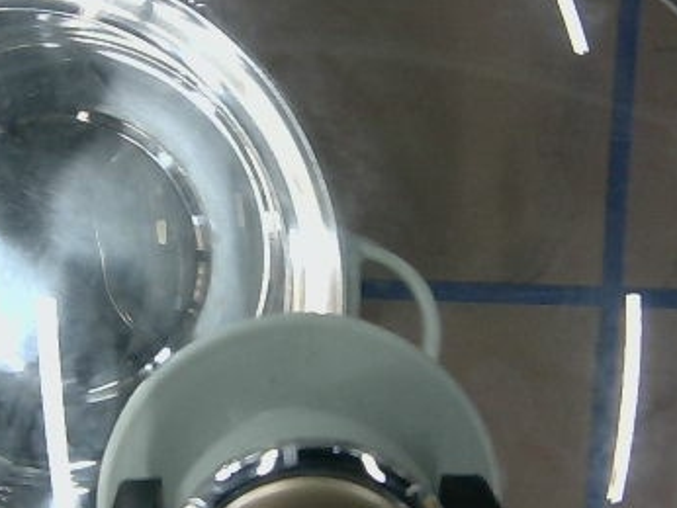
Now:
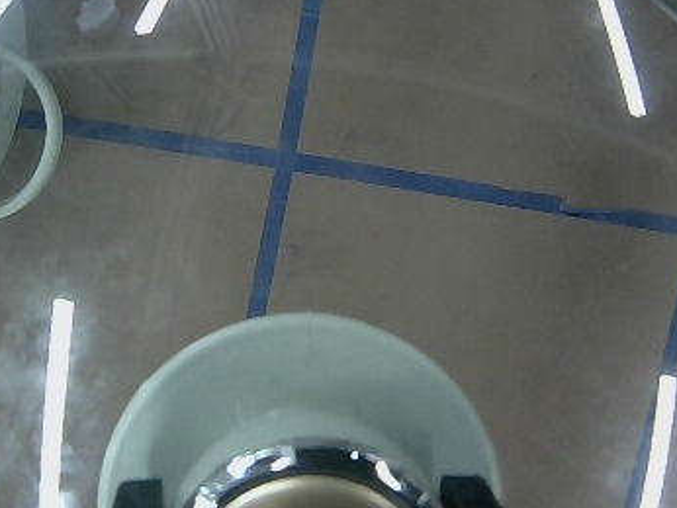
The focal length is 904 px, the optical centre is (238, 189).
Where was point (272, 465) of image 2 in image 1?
moved
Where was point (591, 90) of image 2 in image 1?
out of view
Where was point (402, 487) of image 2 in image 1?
moved
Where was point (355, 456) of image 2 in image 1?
moved
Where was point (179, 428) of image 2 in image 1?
moved
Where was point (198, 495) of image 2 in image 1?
moved
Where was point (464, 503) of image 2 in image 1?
on the gripper
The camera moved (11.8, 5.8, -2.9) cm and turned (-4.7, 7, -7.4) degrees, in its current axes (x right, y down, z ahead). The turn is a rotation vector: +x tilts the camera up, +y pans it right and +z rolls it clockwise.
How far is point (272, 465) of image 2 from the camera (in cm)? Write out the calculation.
Match in image 1: it moved, so can't triangulate
Estimated depth ≈ 13.2 cm
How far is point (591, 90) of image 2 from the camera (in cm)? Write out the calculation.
Match in image 1: out of view, so can't triangulate
Estimated depth ≈ 38.2 cm
